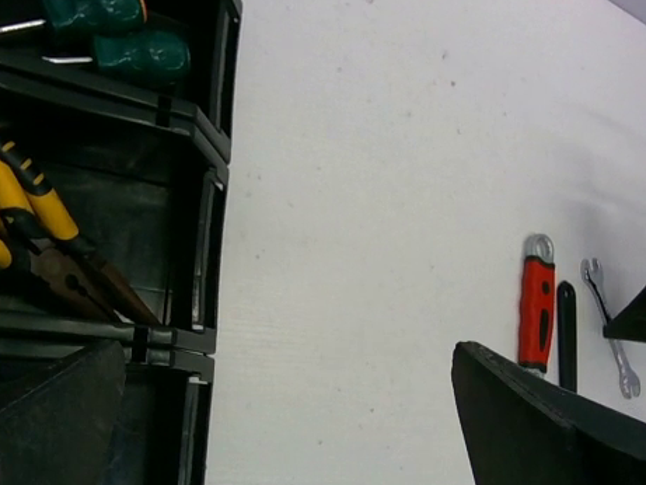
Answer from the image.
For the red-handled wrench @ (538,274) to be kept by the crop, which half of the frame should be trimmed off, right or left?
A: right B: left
B
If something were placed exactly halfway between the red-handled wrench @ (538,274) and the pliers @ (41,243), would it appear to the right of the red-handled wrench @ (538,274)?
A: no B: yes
A
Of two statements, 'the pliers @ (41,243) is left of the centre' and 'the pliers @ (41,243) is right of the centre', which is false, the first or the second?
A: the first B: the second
B
